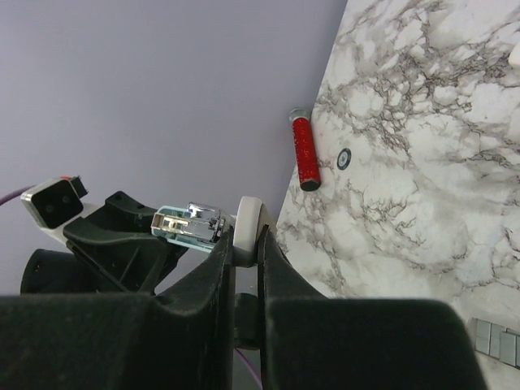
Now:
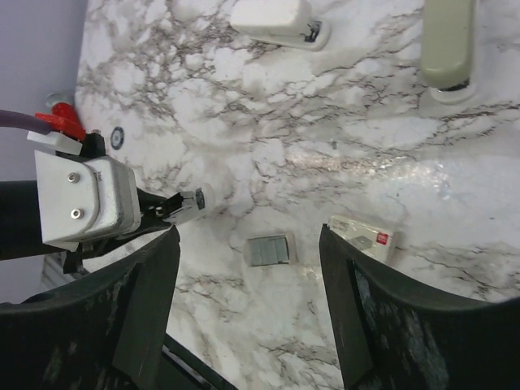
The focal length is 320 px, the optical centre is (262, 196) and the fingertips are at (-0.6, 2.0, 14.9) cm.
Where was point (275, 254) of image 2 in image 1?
[514, 353]
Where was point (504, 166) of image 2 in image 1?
out of view
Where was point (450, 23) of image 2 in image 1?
out of view
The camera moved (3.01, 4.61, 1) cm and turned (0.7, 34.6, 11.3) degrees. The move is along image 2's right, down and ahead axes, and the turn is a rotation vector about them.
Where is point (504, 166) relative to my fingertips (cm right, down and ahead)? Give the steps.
Same point in image 1: out of view, so can't triangulate
Depth by eye ≈ 21.2 cm
Right of the camera ≈ 16.3 cm
Down from the camera ≈ -2.0 cm
Offset = (right, down, depth) - fingertips = (16.3, -2.0, 21.2) - (-0.6, 2.0, 14.9) = (16.9, -4.0, 6.3) cm
Between the fingers? no
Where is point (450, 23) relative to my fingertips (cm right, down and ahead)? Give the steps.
Same point in image 1: out of view, so can't triangulate
Depth by eye ≈ 19.4 cm
Right of the camera ≈ 11.6 cm
Down from the camera ≈ -10.7 cm
Offset = (right, down, depth) - fingertips = (11.6, -10.7, 19.4) - (-0.6, 2.0, 14.9) = (12.2, -12.7, 4.5) cm
Between the fingers? no
